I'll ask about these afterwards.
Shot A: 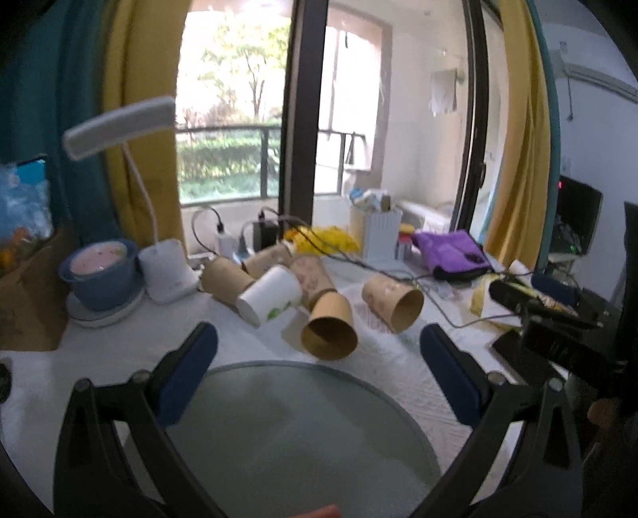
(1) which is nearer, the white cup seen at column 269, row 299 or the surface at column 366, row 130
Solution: white cup seen at column 269, row 299
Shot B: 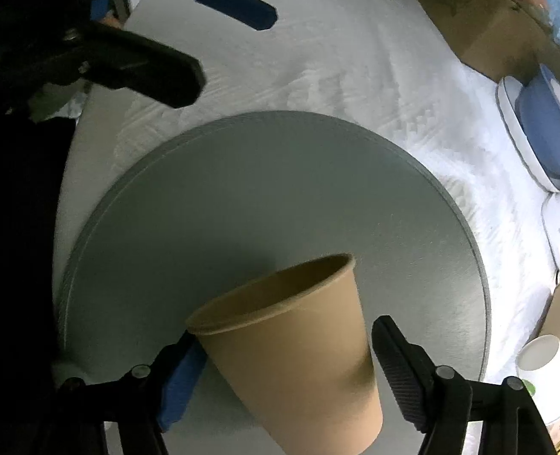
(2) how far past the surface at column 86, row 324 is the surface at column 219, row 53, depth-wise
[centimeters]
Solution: 5.5
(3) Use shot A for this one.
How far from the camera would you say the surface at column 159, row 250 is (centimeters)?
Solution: 38.2
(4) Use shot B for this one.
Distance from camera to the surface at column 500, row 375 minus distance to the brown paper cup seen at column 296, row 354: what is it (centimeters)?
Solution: 8.1
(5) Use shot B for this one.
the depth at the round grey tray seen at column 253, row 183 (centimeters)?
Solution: 14.9
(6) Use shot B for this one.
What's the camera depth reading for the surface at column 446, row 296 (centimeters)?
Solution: 15.2
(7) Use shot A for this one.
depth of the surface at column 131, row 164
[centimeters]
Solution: 25.1
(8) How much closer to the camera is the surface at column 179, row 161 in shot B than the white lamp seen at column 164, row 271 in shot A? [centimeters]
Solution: 23.5
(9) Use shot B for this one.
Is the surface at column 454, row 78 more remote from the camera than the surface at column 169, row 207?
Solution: Yes
